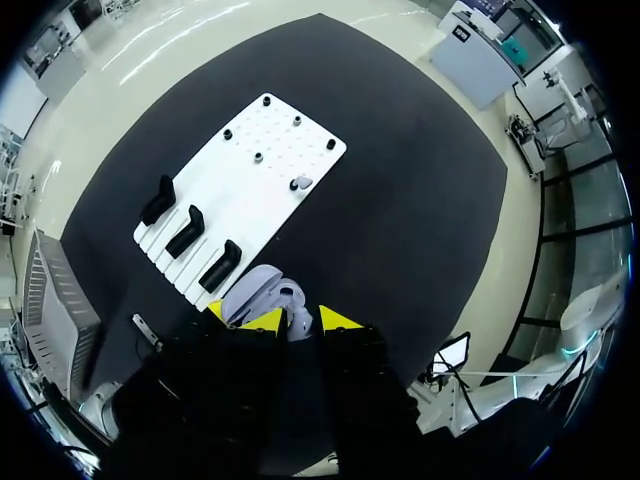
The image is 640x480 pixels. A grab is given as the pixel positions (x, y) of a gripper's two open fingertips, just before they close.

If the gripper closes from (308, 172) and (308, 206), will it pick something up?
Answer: Yes

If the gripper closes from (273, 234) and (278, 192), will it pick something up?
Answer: No

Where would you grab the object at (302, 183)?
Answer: [[300, 208], [304, 170]]

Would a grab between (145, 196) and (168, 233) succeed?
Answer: Yes

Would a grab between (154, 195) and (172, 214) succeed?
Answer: Yes

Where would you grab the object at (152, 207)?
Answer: [[154, 194], [172, 216]]

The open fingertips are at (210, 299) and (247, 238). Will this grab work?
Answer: Yes

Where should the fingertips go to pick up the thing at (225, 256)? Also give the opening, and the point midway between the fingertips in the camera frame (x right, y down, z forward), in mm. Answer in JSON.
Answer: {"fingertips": [[211, 255], [238, 279]], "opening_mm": 44, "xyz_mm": [-97, 40, 232]}

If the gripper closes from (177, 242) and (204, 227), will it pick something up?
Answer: No

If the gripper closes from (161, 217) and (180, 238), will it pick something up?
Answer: No

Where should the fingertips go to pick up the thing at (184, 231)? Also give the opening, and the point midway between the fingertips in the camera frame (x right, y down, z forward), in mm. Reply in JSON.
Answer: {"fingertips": [[179, 224], [201, 246]], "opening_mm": 43, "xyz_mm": [-143, 2, 230]}

